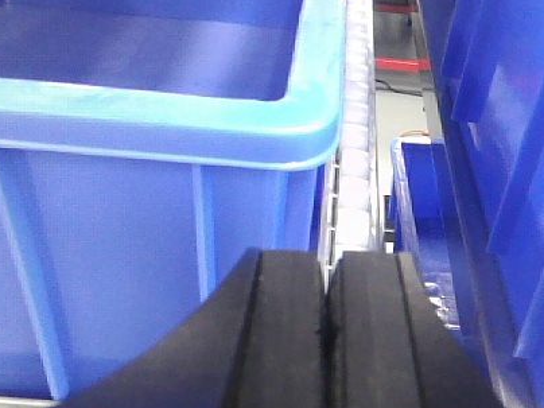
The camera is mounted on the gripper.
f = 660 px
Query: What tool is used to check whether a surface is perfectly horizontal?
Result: A spirit level
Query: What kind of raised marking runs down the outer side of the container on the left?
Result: Vertical ribs
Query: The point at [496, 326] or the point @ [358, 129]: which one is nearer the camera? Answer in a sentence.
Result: Weighing the point at [496, 326] against the point @ [358, 129] for camera distance, the nearer is the point at [496, 326].
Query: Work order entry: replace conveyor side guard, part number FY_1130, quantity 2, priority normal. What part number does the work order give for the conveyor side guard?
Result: The part number for the conveyor side guard is FY_1130.
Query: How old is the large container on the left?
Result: Can't tell from the photo
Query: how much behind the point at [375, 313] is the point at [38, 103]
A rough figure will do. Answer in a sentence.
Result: In this image, the point at [38, 103] is behind the point at [375, 313] by roughly 4 inches.
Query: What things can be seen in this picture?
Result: Blue plastic bins, a strip of white rollers, metal rails, dark gripper fingers, something red in the background
